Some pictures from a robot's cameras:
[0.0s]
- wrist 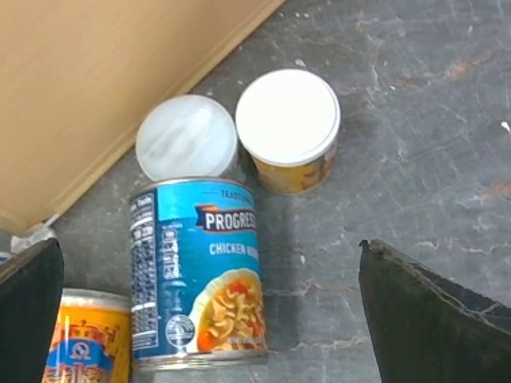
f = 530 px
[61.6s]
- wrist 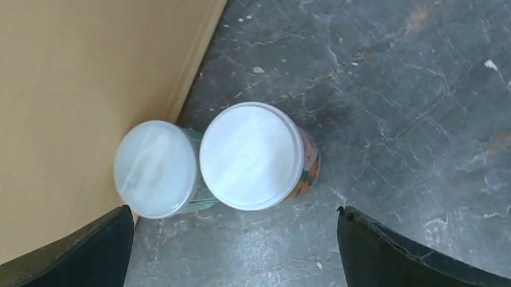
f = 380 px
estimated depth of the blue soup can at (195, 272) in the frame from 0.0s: 12 in
